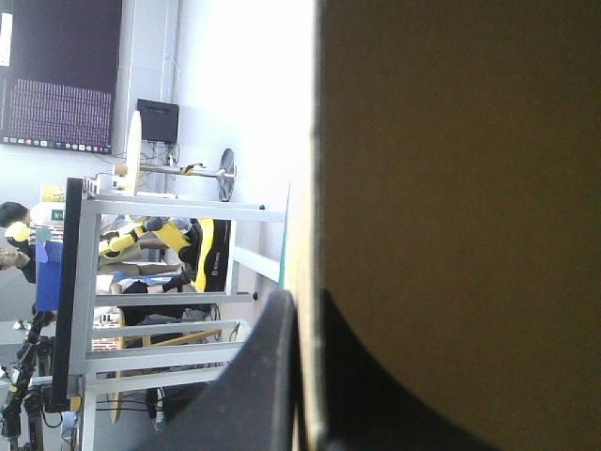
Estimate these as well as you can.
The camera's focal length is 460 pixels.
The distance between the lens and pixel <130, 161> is 333.2 cm.
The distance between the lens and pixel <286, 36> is 281.7 cm.
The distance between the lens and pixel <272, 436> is 6.1 cm.
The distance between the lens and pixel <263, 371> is 8.0 cm.
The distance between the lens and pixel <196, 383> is 226.5 cm.
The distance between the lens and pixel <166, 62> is 539.3 cm.
